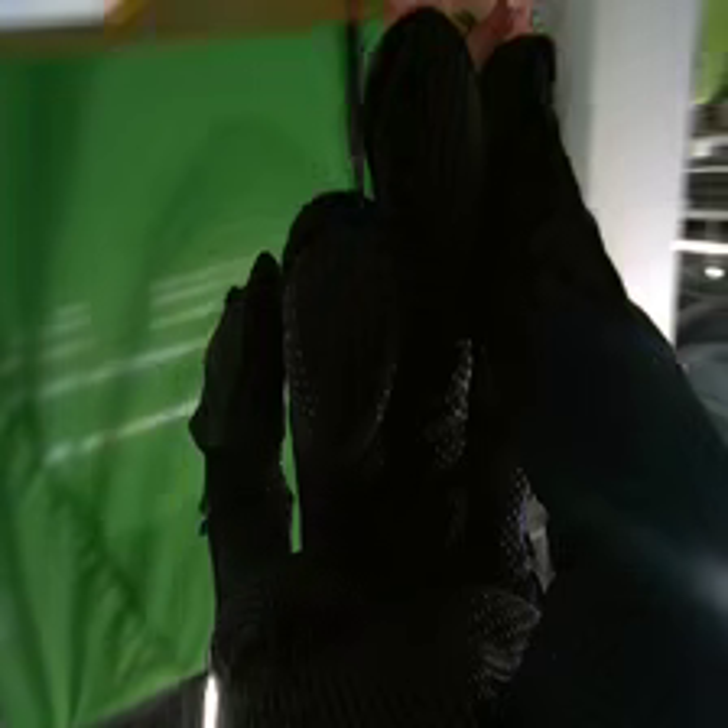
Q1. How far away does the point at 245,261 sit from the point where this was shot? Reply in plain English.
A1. Estimated at 1.23 m.

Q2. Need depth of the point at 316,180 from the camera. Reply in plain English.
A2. It's about 1.27 m away.

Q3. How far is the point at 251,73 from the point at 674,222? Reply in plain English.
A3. Roughly 2.94 m in a straight line.

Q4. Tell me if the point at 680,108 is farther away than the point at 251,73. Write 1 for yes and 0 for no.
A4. 1

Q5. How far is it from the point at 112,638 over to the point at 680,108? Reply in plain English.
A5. They're about 3.42 m apart.

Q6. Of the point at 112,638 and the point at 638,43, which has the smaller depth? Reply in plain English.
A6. The point at 112,638 is in front.

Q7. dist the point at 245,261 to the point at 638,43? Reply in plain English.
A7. Just about 2.46 m.

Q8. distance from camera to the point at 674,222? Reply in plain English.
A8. It's about 2.60 m away.

